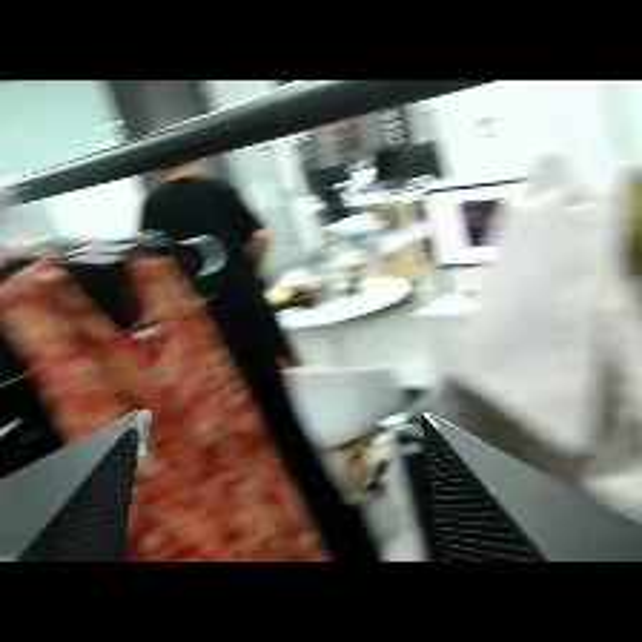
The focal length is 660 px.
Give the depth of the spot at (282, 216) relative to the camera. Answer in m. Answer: About 4.984 metres
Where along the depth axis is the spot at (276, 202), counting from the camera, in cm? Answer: About 498.7 centimetres
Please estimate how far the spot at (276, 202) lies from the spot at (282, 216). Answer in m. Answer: About 0.118 metres
